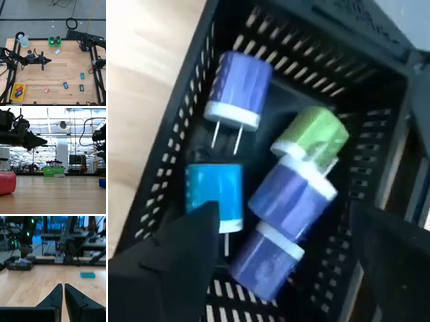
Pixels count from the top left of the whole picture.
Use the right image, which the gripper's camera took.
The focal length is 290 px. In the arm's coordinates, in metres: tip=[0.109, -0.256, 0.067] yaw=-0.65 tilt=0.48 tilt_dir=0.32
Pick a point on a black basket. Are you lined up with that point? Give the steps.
Black basket: pixel (382, 106)
Going straight down, the gripper lands at: (251, 199)
Error right in the picture ≈ 0.073 m
Error up in the picture ≈ 0.052 m
Picture right, in the arm's axes = (cos(yaw), sin(yaw)) = (cos(-0.65), sin(-0.65)) = (0.796, -0.605)
Picture up, in the arm's axes = (-sin(yaw), cos(yaw)) = (0.605, 0.796)
Move = error right * picture right + error up * picture up = 0.073 * (0.796, -0.605) + 0.052 * (0.605, 0.796) = (0.090, -0.003) m
New position = tip + move = (0.109, -0.256) + (0.090, -0.003) = (0.199, -0.259) m
Length of the move = sqrt(0.090^2 + (-0.003)^2) = 0.090 m
Lined up (within 0.02 m)? 0.090 >= 0.02, so no
